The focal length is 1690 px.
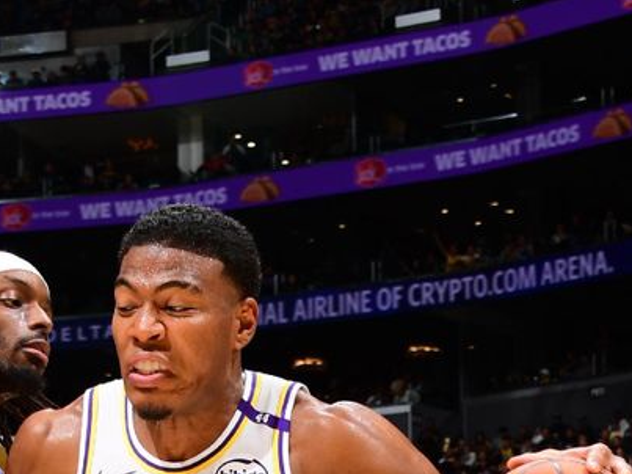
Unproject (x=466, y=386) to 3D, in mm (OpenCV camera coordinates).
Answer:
(2995, 2981, 33700)

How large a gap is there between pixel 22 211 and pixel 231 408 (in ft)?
103

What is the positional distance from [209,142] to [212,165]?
2396mm

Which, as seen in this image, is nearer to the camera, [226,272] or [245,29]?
[226,272]

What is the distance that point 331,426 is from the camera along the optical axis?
13.2 ft

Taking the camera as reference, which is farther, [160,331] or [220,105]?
[220,105]

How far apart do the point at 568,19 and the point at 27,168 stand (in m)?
13.6

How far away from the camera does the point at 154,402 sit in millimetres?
3978

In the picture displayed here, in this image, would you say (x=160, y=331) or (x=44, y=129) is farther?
(x=44, y=129)

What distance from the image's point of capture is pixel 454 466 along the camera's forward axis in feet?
92.0

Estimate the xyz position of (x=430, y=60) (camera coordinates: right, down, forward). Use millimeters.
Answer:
(2176, -3357, 32564)

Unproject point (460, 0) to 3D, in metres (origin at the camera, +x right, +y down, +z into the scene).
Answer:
(2.79, -4.57, 33.18)

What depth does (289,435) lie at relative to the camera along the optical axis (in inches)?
159

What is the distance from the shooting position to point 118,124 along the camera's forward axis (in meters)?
37.5

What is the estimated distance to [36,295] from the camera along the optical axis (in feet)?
15.0

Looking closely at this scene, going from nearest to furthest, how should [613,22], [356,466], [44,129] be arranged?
[356,466]
[613,22]
[44,129]

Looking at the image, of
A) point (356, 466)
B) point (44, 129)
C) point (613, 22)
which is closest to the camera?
point (356, 466)

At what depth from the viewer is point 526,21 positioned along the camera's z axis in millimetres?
31803

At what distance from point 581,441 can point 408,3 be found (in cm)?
1130

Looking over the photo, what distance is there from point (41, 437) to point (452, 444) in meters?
25.5

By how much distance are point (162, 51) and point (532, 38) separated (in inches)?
344

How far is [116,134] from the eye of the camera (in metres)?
38.1

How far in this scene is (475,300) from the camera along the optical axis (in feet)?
102
